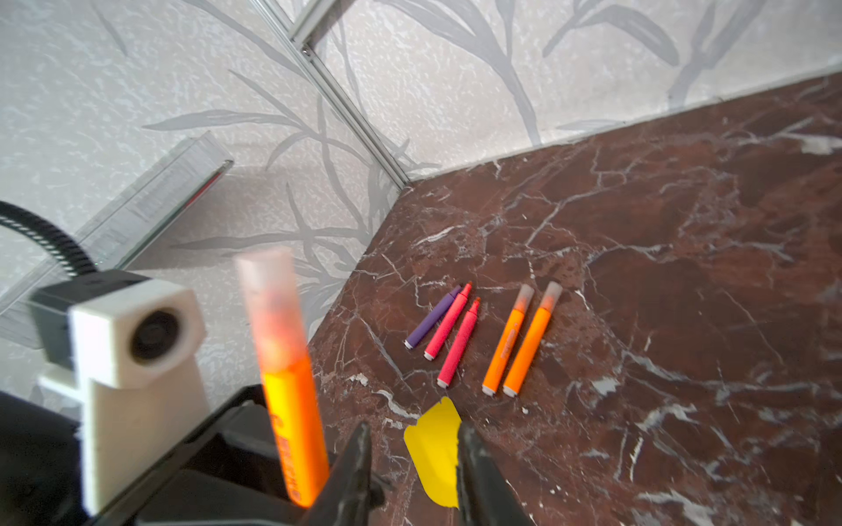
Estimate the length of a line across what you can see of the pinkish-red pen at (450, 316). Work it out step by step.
Real span ≈ 12.0 cm
Opposite edges: (427, 358), (470, 283)
Span in pixels = √((470 - 427)² + (358 - 283)²) = 86 px
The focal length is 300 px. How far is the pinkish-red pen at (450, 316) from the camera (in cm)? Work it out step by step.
Depth = focal length · real span / span in pixels = 300 · 12.0 / 86 = 41.9 cm
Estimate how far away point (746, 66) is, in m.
0.364
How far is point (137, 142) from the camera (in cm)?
50.6
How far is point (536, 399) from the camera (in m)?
0.304
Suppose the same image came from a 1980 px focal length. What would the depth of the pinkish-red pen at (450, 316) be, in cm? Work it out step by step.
Depth = focal length · real span / span in pixels = 1980 · 12.0 / 86 = 276.3 cm
